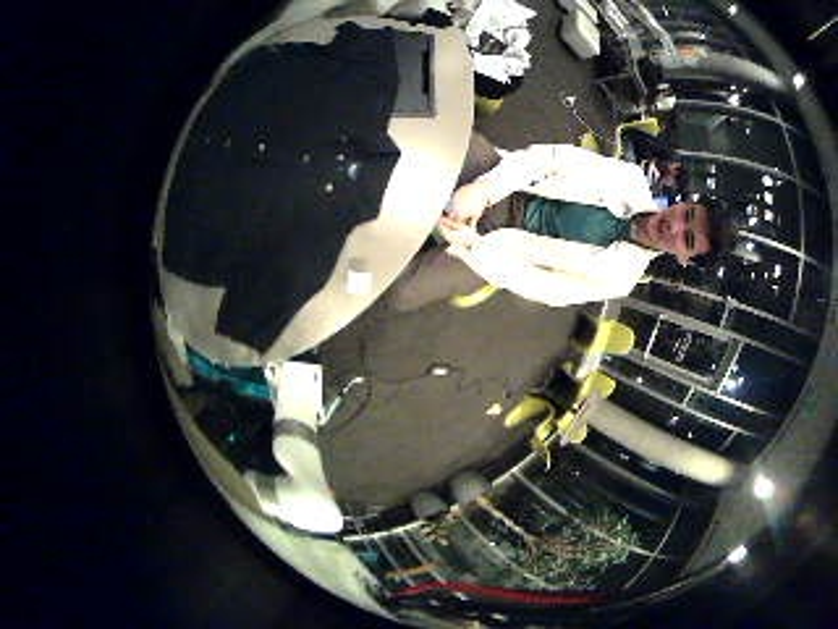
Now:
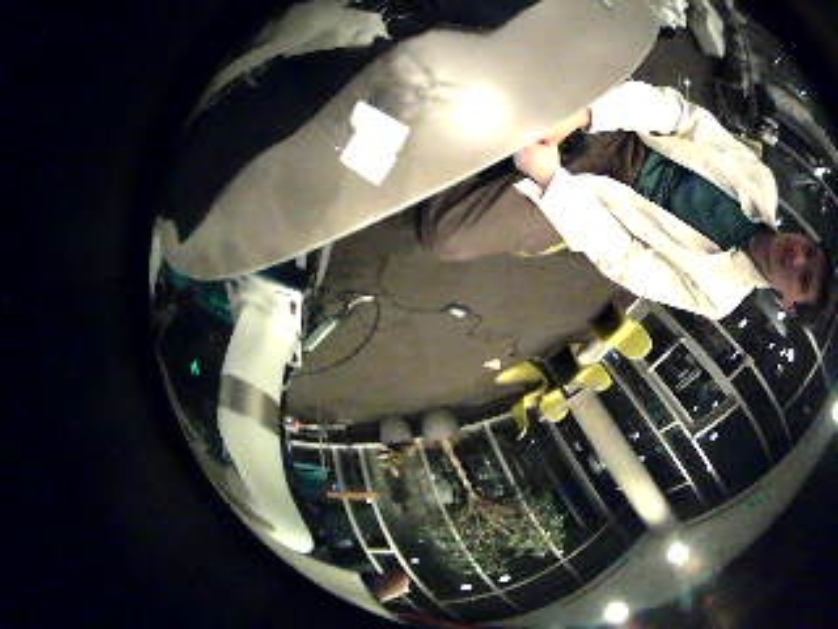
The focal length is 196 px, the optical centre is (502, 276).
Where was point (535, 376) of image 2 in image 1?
[540, 406]
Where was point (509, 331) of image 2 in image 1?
[495, 374]
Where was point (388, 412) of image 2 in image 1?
[414, 489]
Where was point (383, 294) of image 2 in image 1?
[370, 374]
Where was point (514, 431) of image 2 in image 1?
[543, 466]
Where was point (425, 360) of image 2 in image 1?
[428, 425]
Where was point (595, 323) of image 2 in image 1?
[576, 338]
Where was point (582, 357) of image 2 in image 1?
[579, 373]
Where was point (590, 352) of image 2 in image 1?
[584, 366]
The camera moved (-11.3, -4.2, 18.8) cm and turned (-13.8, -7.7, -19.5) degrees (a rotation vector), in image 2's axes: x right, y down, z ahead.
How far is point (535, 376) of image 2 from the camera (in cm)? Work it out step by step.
In image 1: (540, 406)
Lens distortion: too large to triangulate
Estimated depth ≈ 229.5 cm
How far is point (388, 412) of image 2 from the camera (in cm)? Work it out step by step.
In image 1: (414, 489)
Lens distortion: too large to triangulate
Estimated depth ≈ 196.0 cm
